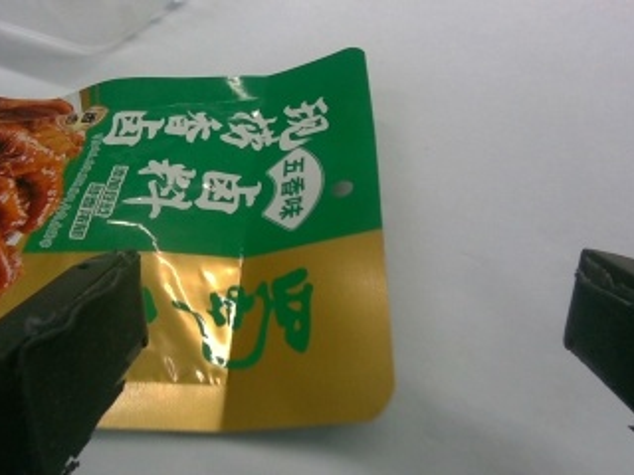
### distance camera pixel 387,187
Report lengths in cm. Answer in JSON.
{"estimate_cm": 19.0}

### Work out how far pixel 127,24 is from the camera's viewpoint. Report lengths in cm. Answer in JSON.
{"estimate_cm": 27.3}

### how far away is pixel 254,238 from pixel 605,228
Report lengths in cm. Answer in JSON.
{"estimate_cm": 13.8}

